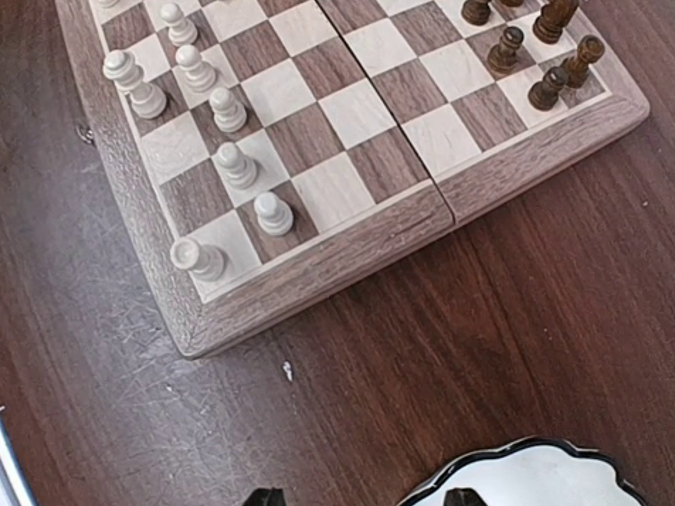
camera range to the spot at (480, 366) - 0.230 m
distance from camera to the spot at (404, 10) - 0.240 m
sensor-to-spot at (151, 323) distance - 0.240 m
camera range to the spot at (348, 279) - 0.219 m
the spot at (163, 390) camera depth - 0.234 m
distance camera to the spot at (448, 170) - 0.222 m
